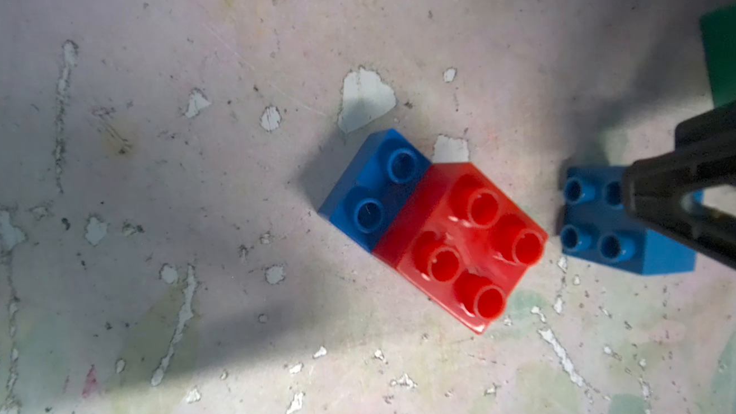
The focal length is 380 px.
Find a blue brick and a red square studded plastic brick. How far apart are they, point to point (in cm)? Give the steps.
Blue brick: at (372, 191), depth ≈ 10.7 cm
Red square studded plastic brick: at (461, 240), depth ≈ 9.5 cm
Difference in the image plane ≈ 2.4 cm
Depth difference = 10.7 − 9.5 = 1.2 cm
Total distance = √(difference in the image plane² + depth difference²) = √(2.4² + 1.2²) = 2.7 cm
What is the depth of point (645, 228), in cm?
11.6
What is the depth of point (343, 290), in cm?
13.1
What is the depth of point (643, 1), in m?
0.133
